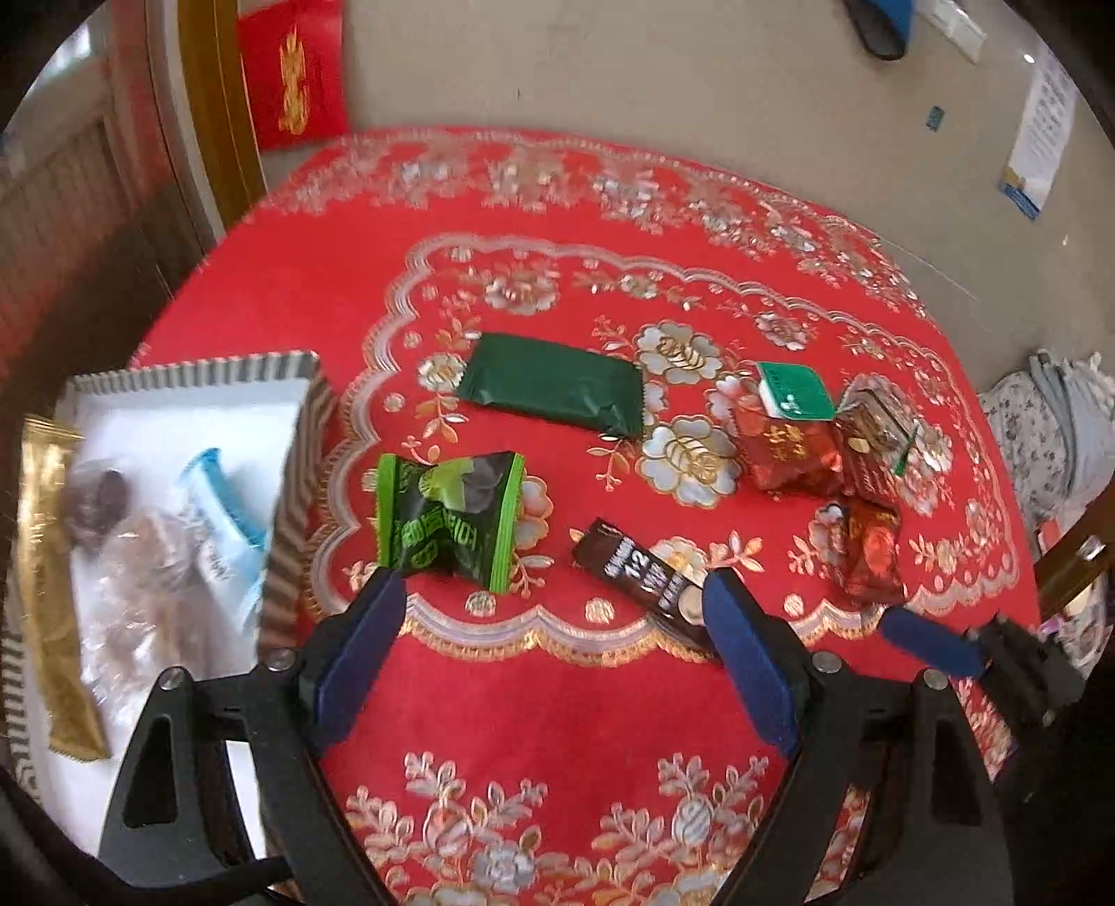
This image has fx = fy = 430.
Input: Picture a shutter sliding up over the image from the bottom. Which gets covered first: the stick sachet at <649, 586> or the flat packet at <555, 391>?
Output: the stick sachet
Input: A vertical line sweeps across the photo from right to left. Which does it reach last, the candy at <450, 520> or the stick sachet at <649, 586>?
Output: the candy
